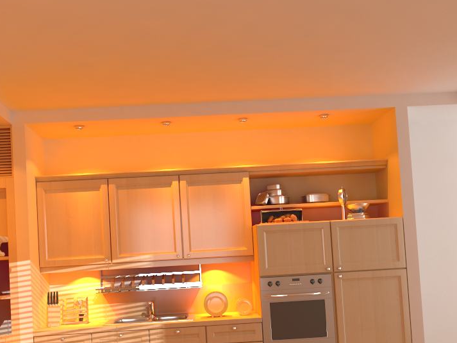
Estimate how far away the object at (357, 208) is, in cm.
475.1
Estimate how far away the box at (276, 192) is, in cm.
505.1
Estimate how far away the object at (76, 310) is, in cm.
487.8
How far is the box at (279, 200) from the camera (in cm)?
504.8
